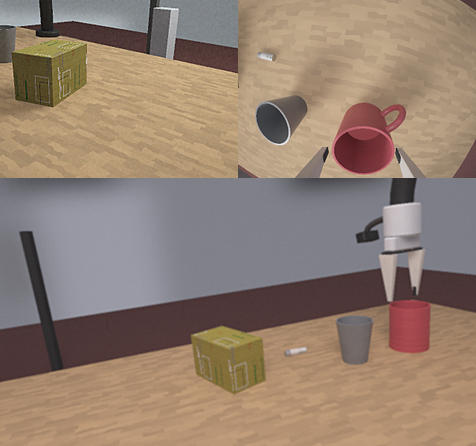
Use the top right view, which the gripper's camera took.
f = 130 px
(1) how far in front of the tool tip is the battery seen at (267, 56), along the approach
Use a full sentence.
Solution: Along the gripper's pointing direction, the battery seen at (267, 56) lies ahead of the fingertips by 9.3 centimeters.
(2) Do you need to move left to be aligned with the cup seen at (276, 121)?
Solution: yes
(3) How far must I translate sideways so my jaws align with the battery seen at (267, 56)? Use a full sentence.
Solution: Compared with the fingertips, the battery seen at (267, 56) sits off to the side by 19.6 centimeters left.
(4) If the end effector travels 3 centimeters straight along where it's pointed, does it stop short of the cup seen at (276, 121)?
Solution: yes
